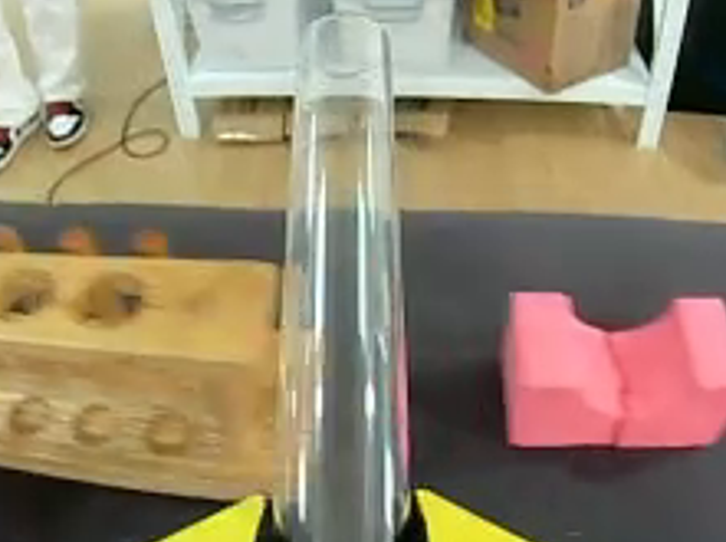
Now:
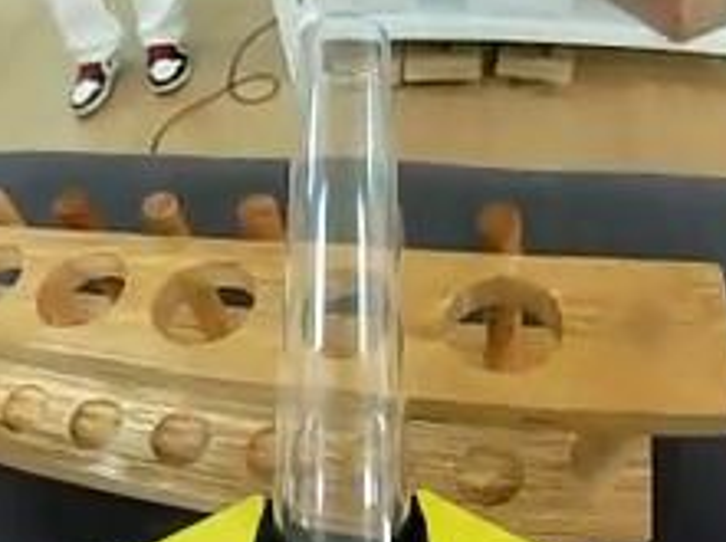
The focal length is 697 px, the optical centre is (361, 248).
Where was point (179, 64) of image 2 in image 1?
[76, 120]
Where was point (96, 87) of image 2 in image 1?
[1, 151]
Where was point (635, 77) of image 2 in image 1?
[510, 127]
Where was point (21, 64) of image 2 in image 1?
out of view
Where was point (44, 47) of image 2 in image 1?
out of view
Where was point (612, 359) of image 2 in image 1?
[175, 321]
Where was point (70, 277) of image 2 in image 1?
out of view
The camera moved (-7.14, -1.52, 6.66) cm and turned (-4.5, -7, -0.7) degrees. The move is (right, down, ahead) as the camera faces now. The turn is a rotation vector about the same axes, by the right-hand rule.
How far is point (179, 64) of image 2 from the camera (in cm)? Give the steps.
In image 1: (76, 120)
Lens distortion: too large to triangulate
Depth ~ 172.2 cm
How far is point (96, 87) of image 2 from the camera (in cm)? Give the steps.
In image 1: (1, 151)
Lens distortion: too large to triangulate
Depth ~ 171.7 cm
